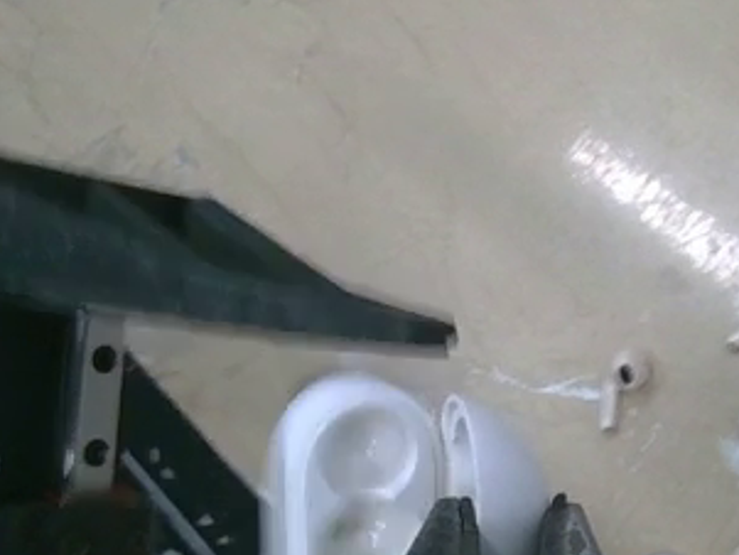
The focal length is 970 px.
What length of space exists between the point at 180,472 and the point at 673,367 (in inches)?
8.53

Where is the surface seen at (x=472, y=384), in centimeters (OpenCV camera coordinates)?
(4.0, 4.1, 37.0)

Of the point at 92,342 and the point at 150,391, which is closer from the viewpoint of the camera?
the point at 92,342

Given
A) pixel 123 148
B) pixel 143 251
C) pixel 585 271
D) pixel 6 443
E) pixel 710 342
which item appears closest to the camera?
pixel 143 251

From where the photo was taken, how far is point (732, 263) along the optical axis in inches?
13.12

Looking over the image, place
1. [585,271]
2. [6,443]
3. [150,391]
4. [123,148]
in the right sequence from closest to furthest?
[6,443] → [585,271] → [150,391] → [123,148]

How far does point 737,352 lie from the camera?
32.4 cm

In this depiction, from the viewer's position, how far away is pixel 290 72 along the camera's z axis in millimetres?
451

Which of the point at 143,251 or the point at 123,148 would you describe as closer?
the point at 143,251

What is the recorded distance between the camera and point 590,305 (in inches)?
13.98

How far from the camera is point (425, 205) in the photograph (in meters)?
0.401

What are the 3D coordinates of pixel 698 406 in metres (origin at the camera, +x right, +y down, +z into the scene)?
(0.115, 0.044, 0.326)

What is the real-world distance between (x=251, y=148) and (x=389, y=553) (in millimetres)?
327

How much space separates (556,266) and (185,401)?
17.4cm

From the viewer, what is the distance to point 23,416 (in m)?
0.202

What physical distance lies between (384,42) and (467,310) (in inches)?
5.02

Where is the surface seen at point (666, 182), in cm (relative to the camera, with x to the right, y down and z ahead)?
(11.0, -3.6, 35.4)

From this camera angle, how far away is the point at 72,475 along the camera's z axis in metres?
0.207

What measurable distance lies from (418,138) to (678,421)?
0.161 meters

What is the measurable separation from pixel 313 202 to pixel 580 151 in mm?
119

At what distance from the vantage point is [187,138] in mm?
470

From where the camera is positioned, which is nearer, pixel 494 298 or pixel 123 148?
pixel 494 298

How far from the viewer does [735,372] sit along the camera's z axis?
323mm
